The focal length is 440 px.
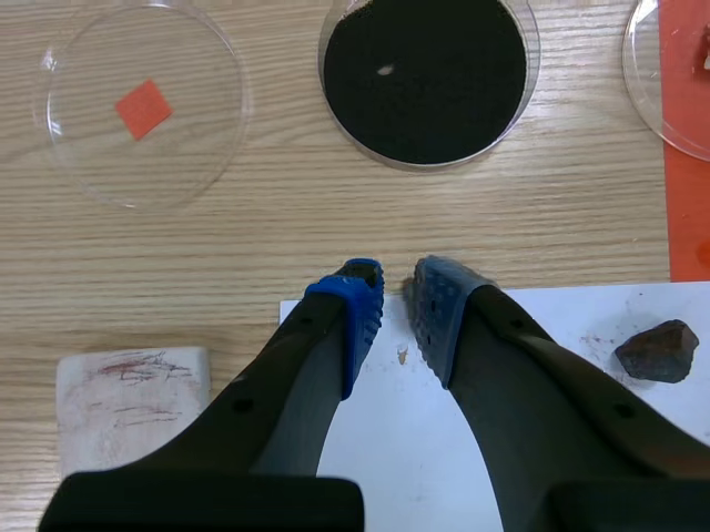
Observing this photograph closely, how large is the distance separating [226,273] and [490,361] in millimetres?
122

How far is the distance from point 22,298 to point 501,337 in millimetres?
203

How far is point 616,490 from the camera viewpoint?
5.2cm

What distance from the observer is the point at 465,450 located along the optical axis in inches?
7.12

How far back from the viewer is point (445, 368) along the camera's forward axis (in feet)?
0.440

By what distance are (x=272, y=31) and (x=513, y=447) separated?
183 millimetres

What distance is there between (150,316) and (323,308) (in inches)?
4.20

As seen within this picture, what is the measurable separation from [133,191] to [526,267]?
171mm

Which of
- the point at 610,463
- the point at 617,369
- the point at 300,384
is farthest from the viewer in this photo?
the point at 617,369

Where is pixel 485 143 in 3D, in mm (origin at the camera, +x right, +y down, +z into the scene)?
(52, -53, 177)

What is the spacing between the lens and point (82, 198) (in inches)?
7.47

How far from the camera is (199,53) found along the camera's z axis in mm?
187

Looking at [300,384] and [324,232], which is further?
[324,232]

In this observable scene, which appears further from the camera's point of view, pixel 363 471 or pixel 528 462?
pixel 363 471

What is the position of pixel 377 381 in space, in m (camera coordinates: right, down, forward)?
(0.008, 0.045, 0.183)

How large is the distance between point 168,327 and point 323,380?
10.6 centimetres

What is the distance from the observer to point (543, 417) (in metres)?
0.085

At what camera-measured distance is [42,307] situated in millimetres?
190

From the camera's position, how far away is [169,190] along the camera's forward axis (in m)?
0.188

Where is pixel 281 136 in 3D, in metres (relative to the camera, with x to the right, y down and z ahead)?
(-0.033, -0.059, 0.185)

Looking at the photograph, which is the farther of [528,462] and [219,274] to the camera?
[219,274]

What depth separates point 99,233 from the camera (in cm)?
18.9

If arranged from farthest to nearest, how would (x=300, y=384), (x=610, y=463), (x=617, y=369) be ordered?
1. (x=617, y=369)
2. (x=300, y=384)
3. (x=610, y=463)
